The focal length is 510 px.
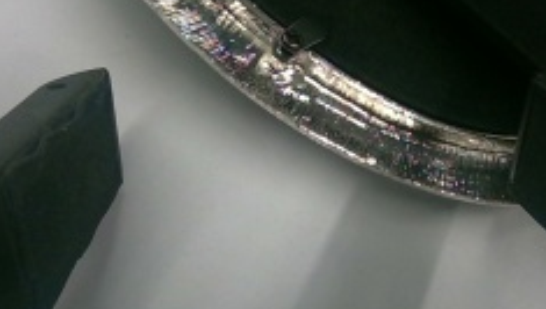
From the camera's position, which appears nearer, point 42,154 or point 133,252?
point 42,154

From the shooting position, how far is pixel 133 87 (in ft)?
0.369

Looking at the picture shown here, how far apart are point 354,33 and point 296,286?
0.179ft

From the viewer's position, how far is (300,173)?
113 mm

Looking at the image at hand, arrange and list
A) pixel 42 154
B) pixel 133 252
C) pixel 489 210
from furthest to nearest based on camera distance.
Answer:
pixel 489 210
pixel 133 252
pixel 42 154

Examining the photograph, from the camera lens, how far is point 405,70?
0.108m

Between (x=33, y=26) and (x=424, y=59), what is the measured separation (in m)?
0.088

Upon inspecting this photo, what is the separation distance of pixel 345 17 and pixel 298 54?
15 millimetres

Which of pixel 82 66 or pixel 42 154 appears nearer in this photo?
pixel 42 154

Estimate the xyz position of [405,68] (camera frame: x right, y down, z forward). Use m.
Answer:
(0.029, -0.019, 0.108)

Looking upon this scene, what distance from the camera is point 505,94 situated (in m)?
0.110

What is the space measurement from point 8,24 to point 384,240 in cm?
9.6

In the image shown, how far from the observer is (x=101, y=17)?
0.386 feet

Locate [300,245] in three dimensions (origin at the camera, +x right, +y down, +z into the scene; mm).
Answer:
(6, 19, 106)

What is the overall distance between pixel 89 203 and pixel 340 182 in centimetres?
5.5

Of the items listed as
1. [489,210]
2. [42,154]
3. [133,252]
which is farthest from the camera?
[489,210]

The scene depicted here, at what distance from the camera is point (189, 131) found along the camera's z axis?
0.111 meters

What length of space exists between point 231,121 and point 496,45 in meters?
0.061

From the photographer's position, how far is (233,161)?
111 mm

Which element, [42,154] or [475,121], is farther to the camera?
[475,121]

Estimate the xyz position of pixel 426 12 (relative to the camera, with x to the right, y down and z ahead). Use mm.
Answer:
(36, -33, 115)

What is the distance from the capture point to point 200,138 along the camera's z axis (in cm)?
11.1

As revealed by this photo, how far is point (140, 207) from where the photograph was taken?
10.2 centimetres
